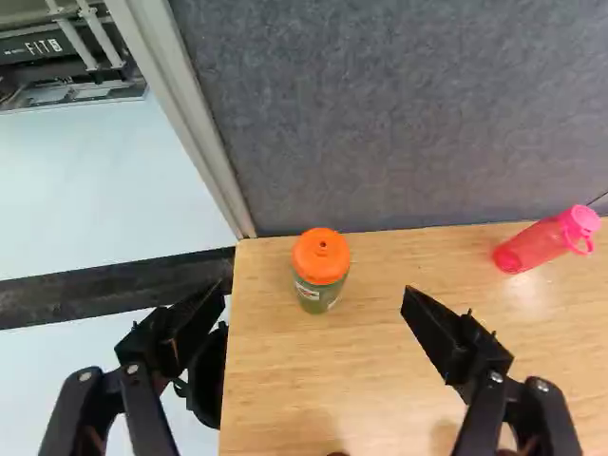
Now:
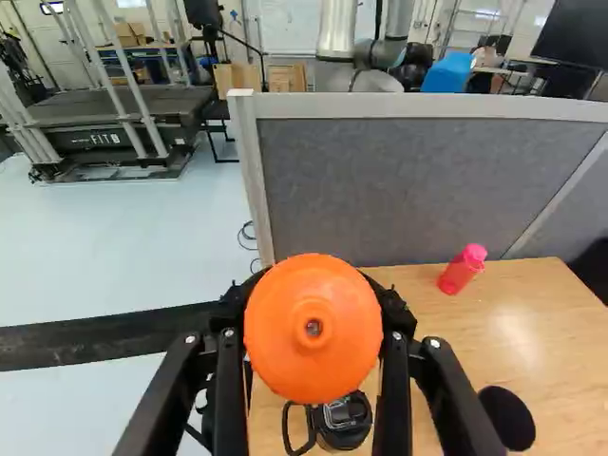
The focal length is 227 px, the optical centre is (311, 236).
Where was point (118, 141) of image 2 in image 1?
[59, 48]
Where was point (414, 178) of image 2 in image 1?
[521, 69]
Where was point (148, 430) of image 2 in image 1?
on the gripper
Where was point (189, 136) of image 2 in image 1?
hidden
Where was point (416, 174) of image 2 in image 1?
[529, 60]
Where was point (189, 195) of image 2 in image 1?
[159, 119]
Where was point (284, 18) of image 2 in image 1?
out of view
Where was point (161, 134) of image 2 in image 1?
[109, 33]
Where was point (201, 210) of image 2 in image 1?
[176, 139]
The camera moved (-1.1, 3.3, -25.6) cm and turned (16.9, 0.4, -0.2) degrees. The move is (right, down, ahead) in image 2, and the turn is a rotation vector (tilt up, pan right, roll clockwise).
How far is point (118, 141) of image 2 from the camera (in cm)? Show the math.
Same point in image 1: (59, 48)
Lens distortion: too large to triangulate
Depth: about 208.5 cm
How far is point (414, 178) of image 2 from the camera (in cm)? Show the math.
Same point in image 1: (521, 69)
Lens distortion: too large to triangulate
Depth: about 55.3 cm
